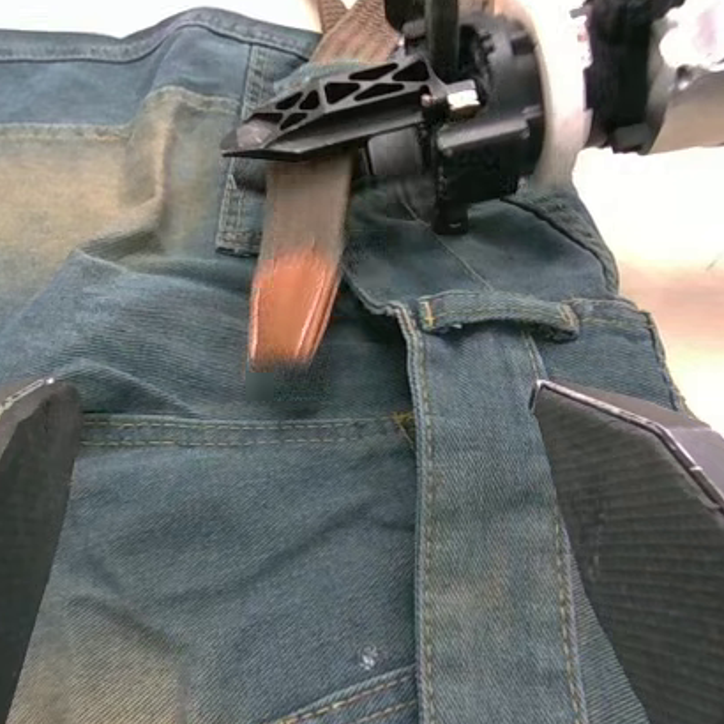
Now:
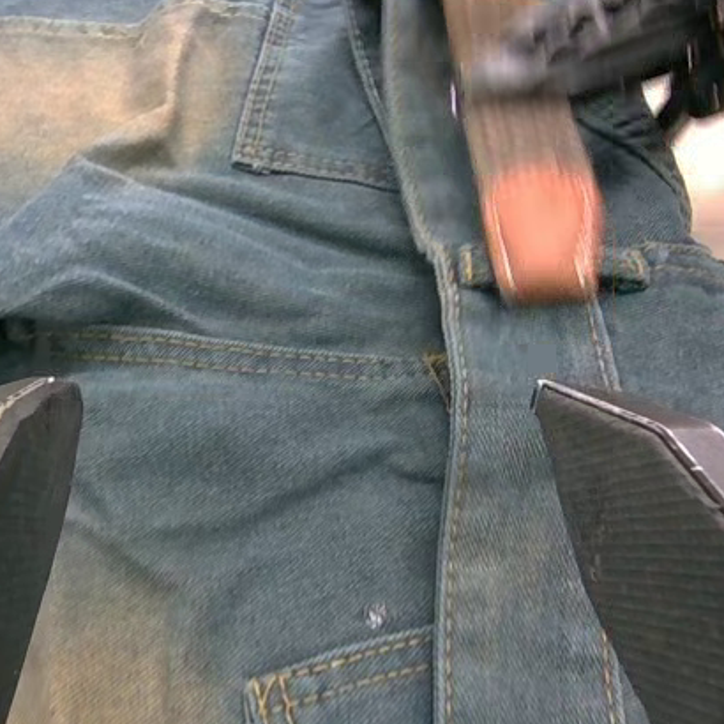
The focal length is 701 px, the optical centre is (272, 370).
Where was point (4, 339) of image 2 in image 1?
hidden
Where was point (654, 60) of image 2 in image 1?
moved
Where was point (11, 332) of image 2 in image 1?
hidden
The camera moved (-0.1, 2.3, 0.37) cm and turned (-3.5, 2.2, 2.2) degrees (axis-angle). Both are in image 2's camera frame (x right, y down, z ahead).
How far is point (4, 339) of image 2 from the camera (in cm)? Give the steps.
Match in image 1: hidden, so can't triangulate
Estimated depth ≈ 22.9 cm
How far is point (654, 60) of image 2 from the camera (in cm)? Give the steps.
Match in image 1: it moved, so can't triangulate
Estimated depth ≈ 22.6 cm
